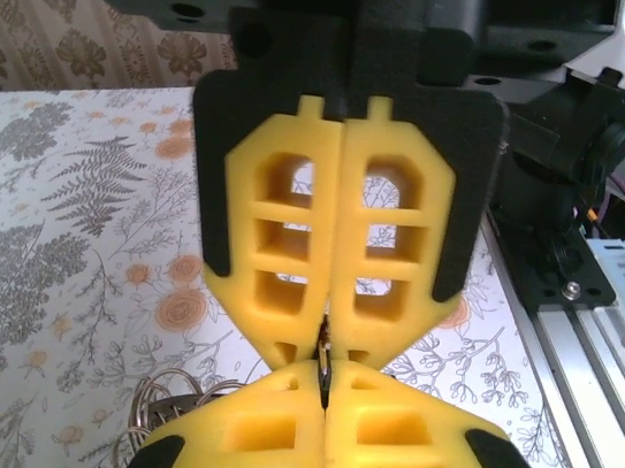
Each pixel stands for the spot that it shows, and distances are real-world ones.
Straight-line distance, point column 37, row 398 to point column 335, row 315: 303 mm.
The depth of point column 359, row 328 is 90 mm.
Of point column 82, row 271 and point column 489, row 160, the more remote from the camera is point column 82, row 271.
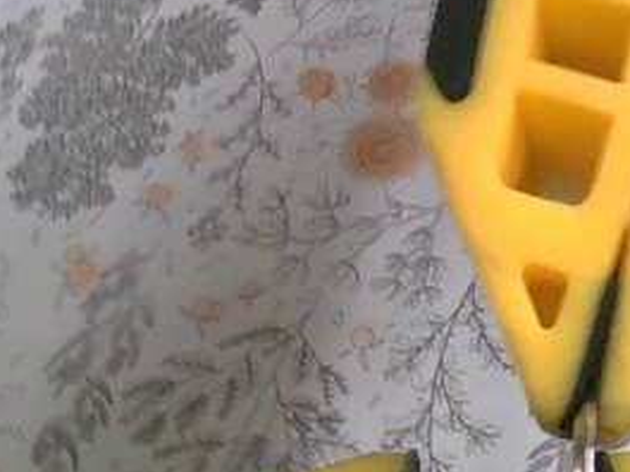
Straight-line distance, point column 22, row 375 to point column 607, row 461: 350 mm.
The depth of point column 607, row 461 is 88 mm.
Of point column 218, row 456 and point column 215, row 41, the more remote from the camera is point column 215, row 41.
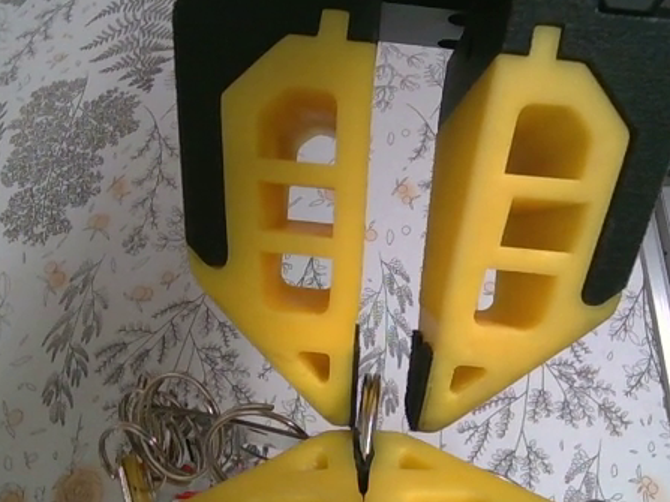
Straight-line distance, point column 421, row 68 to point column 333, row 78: 386 mm.
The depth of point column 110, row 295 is 377 mm.
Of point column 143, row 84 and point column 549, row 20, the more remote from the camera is point column 143, row 84.
